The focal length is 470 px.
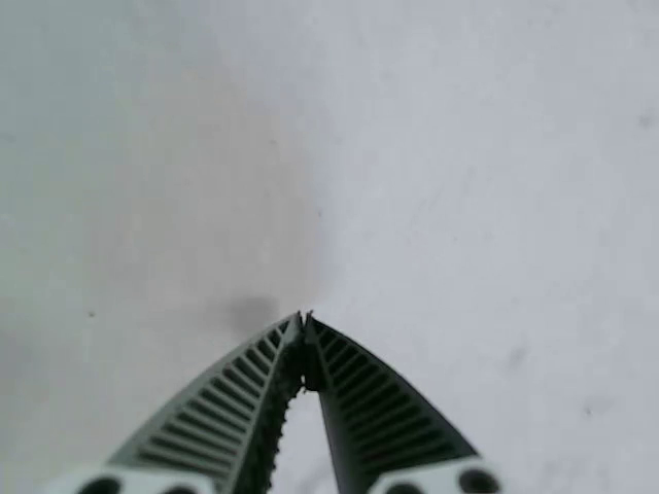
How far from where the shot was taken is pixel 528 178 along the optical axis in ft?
0.426

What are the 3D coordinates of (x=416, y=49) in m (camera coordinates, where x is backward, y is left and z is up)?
(-0.121, -0.025, 0.049)

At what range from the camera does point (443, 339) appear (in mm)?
134

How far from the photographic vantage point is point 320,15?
0.385ft

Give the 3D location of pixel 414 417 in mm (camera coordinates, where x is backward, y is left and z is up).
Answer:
(-88, -18, -33)

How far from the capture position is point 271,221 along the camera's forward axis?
125 mm

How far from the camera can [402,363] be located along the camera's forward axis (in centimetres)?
13.3

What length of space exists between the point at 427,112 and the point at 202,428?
0.093m

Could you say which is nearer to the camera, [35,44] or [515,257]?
[35,44]

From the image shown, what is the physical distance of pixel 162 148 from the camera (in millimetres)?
119

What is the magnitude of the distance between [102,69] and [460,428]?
0.136 meters

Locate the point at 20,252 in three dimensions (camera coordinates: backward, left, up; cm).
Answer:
(-12.0, 7.6, -0.3)

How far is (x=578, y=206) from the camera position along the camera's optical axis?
0.435ft

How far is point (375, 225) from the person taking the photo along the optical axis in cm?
12.8

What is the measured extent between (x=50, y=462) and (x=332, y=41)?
13.5cm

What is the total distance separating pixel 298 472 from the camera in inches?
5.02

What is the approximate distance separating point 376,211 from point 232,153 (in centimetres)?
4.1

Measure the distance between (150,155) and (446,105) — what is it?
7.8 centimetres

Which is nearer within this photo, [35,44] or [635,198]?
[35,44]
